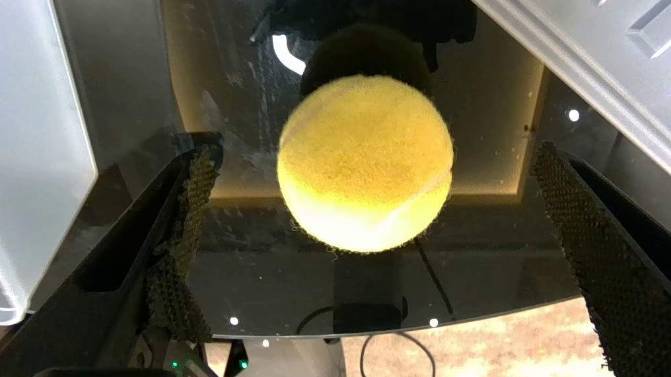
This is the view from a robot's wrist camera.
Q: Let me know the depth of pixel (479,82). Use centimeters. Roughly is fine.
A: Roughly 17 centimetres.
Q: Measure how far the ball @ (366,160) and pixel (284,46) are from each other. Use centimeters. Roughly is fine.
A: Roughly 7 centimetres.
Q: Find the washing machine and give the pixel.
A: No washing machine in view.
